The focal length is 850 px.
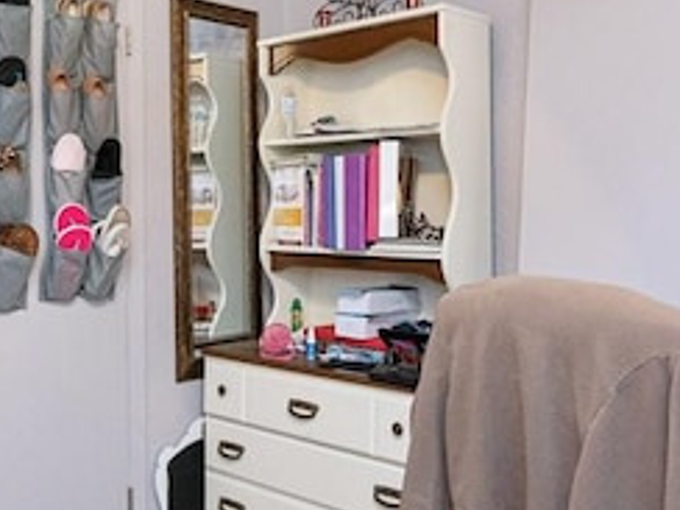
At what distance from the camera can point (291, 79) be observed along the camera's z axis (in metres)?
3.07

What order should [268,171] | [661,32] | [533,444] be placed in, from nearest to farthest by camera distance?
[533,444] < [661,32] < [268,171]

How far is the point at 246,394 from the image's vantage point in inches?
107

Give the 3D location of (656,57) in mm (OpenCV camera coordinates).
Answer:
(815, -525, 2368)

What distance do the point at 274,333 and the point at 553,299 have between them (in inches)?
59.3

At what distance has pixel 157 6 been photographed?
107 inches

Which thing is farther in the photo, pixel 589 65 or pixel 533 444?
pixel 589 65

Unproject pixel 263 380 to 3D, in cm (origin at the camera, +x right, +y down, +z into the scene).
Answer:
(-25, 39, 268)

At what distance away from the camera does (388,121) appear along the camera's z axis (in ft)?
9.60

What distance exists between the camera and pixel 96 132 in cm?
250

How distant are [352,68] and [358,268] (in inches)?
28.2

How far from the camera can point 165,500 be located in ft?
9.11

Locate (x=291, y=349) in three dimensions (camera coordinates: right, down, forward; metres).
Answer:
(-0.17, 0.31, 2.82)

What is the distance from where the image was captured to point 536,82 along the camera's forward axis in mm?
2575

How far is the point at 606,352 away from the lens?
1312 millimetres

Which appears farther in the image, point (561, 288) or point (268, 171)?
point (268, 171)

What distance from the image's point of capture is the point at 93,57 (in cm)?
248

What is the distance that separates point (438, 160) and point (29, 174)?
1295 millimetres

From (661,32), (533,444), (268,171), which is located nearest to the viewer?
(533,444)

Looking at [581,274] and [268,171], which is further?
[268,171]

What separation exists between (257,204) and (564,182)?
111 cm

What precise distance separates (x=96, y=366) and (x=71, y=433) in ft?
0.70

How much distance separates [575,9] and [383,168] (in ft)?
2.30
